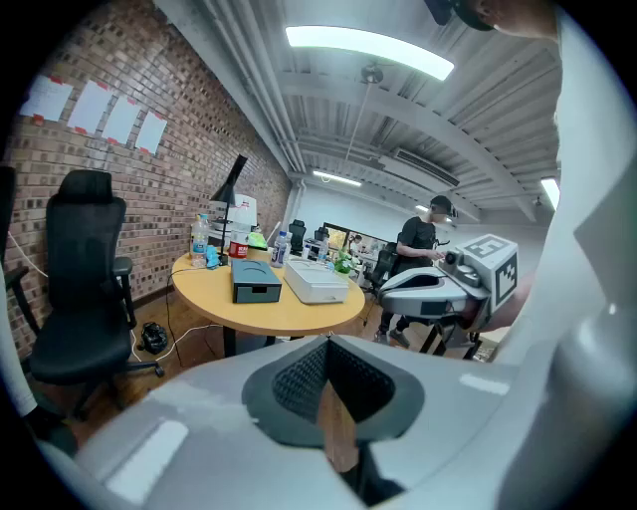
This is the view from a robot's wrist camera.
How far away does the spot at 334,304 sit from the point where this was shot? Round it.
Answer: 57 cm
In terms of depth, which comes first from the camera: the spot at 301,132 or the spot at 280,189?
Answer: the spot at 301,132
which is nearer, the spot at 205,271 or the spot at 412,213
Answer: the spot at 205,271
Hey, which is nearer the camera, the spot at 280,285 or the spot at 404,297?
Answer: the spot at 404,297
